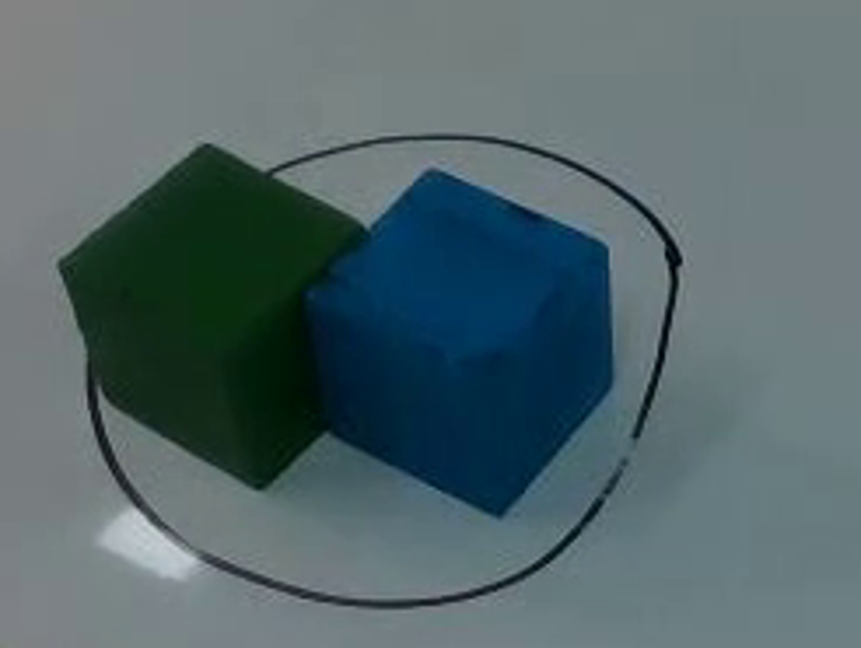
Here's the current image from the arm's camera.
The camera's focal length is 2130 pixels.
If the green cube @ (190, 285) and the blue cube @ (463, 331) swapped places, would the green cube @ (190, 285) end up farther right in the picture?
yes
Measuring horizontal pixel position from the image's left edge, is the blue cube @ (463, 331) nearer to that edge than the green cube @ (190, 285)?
no
